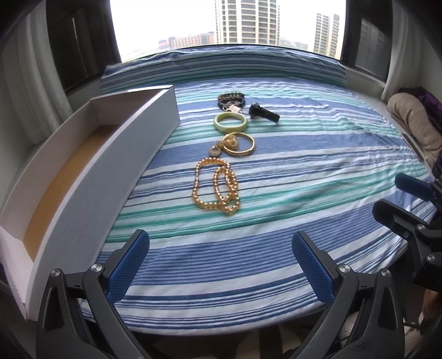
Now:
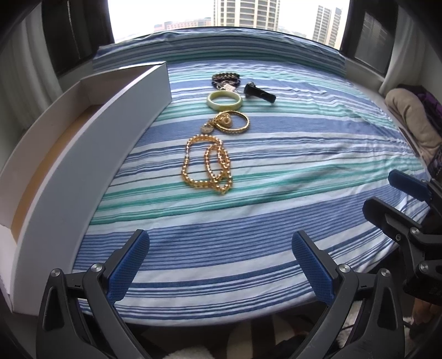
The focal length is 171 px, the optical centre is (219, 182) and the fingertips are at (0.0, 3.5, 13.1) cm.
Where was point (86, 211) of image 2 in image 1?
[101, 228]
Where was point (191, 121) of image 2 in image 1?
[199, 144]
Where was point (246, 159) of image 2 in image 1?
[253, 181]
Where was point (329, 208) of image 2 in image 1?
[332, 224]
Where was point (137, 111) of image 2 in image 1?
[148, 135]
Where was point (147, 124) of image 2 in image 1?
[157, 147]
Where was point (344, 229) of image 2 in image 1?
[347, 243]
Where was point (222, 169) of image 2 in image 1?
[230, 191]
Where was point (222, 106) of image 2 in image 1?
[228, 128]
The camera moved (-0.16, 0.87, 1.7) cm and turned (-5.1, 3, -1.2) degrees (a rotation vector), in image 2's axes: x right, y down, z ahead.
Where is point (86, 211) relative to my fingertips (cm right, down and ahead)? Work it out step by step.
Same point in image 1: (101, 228)
Lens distortion: too large to triangulate
Depth by eye ≈ 17.4 cm
Right of the camera ≈ -17.8 cm
Down from the camera ≈ 3.9 cm
From the fingertips = (right, down, depth) - fingertips = (-17.8, 3.9, 17.4) - (0.0, 3.5, 13.1) = (-17.8, 0.4, 4.3) cm
Between the fingers? no
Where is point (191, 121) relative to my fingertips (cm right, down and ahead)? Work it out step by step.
Same point in image 1: (199, 144)
Lens distortion: small
Corrected for the turn = (199, 144) rotated by (5.1, -3, 1.2) degrees = (190, 127)
Disparity in y = 127 - 121 = 6 px, too small to triangulate
Depth by eye ≈ 29.6 cm
Right of the camera ≈ -5.2 cm
Down from the camera ≈ -11.1 cm
From the fingertips = (right, down, depth) - fingertips = (-5.2, -11.1, 29.6) - (0.0, 3.5, 13.1) = (-5.2, -14.6, 16.5) cm
Between the fingers? no
